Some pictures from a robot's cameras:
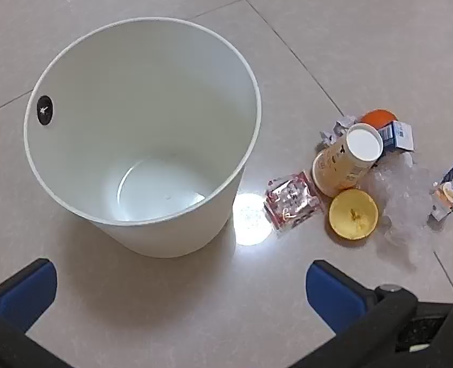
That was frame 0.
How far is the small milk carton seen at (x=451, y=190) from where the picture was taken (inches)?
22.5 in
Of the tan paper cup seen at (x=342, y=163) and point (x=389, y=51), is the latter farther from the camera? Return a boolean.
true
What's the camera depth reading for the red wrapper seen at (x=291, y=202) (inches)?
23.9 in
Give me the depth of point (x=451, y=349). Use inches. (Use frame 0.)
2.7 in
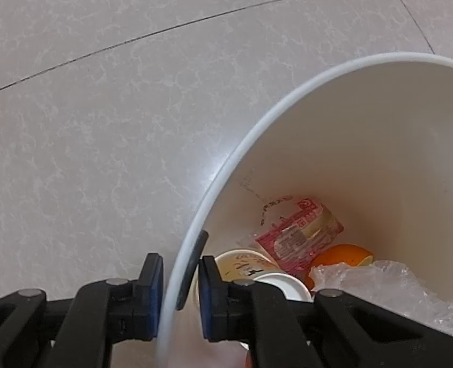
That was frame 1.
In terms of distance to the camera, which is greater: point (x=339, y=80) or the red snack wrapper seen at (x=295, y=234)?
the red snack wrapper seen at (x=295, y=234)
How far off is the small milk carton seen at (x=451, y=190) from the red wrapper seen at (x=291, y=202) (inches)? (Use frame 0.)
10.3 in
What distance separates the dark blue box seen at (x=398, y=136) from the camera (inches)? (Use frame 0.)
21.6 in
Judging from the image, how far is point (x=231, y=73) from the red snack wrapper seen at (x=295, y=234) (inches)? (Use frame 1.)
7.5 in
